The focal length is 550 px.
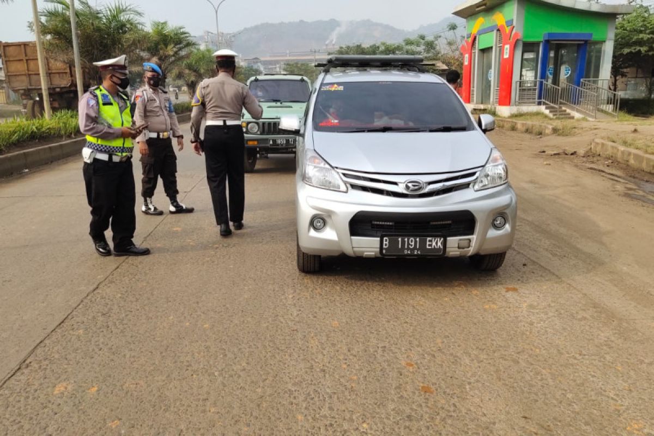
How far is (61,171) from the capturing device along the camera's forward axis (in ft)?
36.8

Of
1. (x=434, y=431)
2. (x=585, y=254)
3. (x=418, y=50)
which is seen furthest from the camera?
(x=418, y=50)

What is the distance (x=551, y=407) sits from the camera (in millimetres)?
2732

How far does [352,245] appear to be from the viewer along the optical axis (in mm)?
4145

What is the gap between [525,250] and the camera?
209 inches

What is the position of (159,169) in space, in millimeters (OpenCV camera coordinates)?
(-2140, -616, 6984)

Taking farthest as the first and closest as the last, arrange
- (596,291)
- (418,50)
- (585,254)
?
(418,50) → (585,254) → (596,291)

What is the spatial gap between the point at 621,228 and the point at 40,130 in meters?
13.0

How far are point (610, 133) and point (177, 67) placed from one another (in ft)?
92.6

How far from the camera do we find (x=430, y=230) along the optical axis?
4.12 metres

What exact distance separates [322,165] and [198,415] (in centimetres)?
222

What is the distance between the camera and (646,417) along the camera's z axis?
2645 millimetres

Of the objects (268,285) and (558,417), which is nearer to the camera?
(558,417)

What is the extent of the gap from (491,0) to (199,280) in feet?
80.1

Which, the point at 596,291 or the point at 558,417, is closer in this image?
the point at 558,417

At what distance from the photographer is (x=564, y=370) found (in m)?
3.09

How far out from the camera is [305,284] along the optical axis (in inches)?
177

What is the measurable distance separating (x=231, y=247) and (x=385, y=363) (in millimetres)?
2840

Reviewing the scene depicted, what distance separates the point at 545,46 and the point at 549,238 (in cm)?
2094

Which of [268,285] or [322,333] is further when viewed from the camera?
[268,285]

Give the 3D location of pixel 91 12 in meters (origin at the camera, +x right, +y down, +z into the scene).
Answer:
(-9.46, -8.24, 21.95)

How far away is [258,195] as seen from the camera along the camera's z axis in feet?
27.6

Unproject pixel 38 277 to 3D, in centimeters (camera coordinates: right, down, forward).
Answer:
(-251, 52, 475)
